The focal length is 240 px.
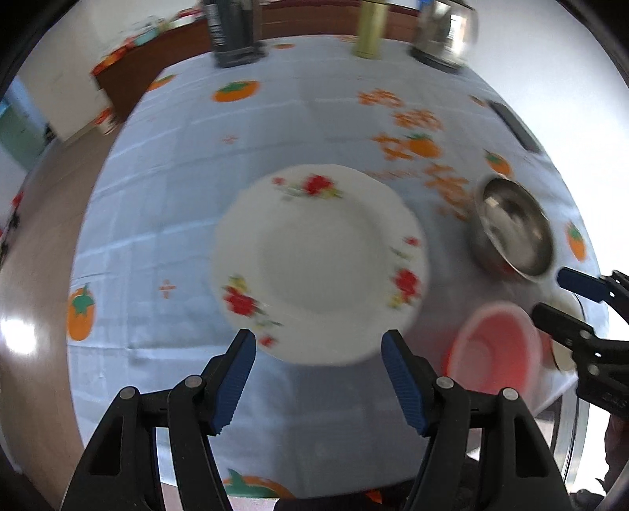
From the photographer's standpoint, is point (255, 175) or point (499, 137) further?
point (499, 137)

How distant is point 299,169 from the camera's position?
0.215 metres

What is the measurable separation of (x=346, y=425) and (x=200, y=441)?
0.173 metres

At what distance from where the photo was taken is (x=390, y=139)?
288 mm

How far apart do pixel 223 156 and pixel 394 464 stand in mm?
407

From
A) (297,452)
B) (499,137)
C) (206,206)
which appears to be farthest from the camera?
(499,137)

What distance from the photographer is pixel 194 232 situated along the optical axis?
0.794ft

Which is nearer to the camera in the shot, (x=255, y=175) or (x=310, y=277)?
(x=310, y=277)

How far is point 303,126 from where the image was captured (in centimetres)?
29.5

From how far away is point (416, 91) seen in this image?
1.122 feet

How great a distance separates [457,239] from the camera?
0.785 ft

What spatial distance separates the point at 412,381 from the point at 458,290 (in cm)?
18.6

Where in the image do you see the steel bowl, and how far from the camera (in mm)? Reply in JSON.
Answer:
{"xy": [511, 228], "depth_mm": 212}

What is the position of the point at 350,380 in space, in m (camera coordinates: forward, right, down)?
(0.196, 0.029, 0.097)

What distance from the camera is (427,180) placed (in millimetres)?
264

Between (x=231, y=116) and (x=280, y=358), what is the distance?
35.7 centimetres

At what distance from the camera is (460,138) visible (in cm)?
29.9

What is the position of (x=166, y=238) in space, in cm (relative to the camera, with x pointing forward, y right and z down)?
(24.0, -17.6, -3.8)
